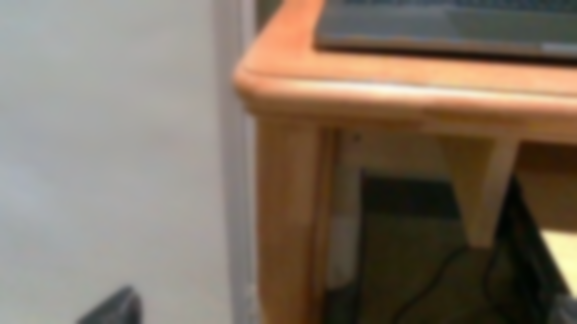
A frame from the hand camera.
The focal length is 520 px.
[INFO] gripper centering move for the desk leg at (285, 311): 1.8 cm to the left, then 18.9 cm down.
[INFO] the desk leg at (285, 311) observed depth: 37.7 cm.
